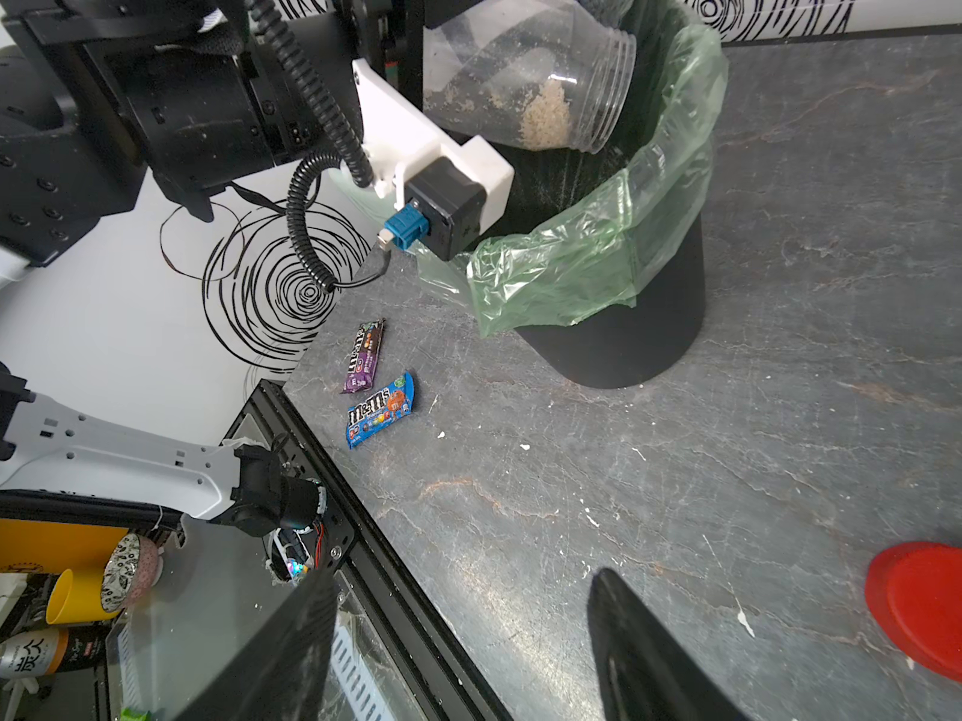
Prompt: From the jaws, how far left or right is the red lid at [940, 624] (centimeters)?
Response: 27.7 to the right

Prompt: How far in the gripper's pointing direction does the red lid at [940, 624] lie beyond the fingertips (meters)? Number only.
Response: 0.085

